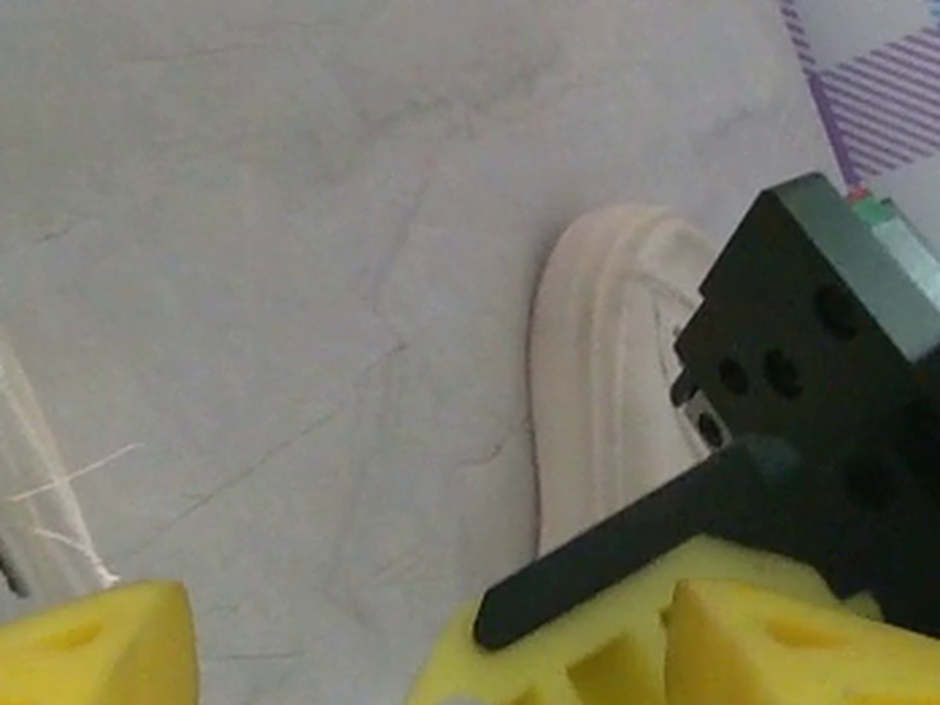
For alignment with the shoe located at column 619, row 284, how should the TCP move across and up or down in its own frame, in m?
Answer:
right 0.073m / down 0.116m
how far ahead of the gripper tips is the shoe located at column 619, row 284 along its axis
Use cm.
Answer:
27.7cm
